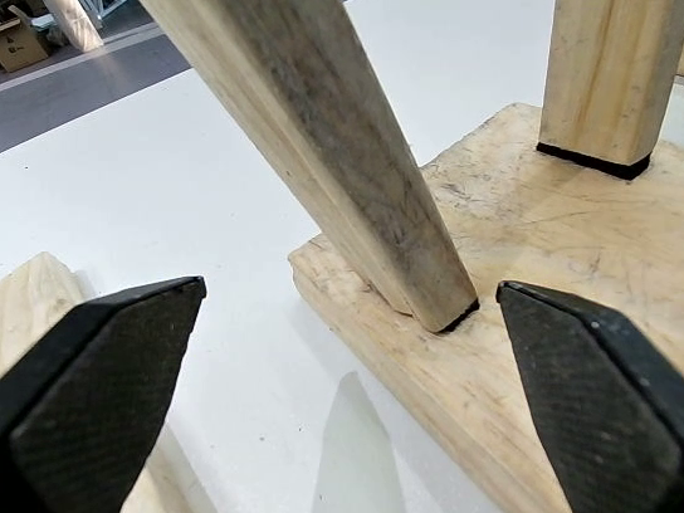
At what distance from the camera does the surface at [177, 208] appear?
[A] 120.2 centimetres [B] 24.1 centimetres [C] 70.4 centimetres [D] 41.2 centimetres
[B] 24.1 centimetres
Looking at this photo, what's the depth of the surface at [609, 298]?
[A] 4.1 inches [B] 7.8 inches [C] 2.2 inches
[A] 4.1 inches
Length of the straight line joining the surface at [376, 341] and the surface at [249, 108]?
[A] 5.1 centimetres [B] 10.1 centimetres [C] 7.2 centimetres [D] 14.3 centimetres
[C] 7.2 centimetres
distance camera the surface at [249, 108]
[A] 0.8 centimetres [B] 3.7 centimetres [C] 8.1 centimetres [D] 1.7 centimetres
[C] 8.1 centimetres
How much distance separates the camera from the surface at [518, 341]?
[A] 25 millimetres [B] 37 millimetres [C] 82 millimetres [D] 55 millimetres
[C] 82 millimetres
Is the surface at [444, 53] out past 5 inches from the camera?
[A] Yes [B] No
[A] Yes
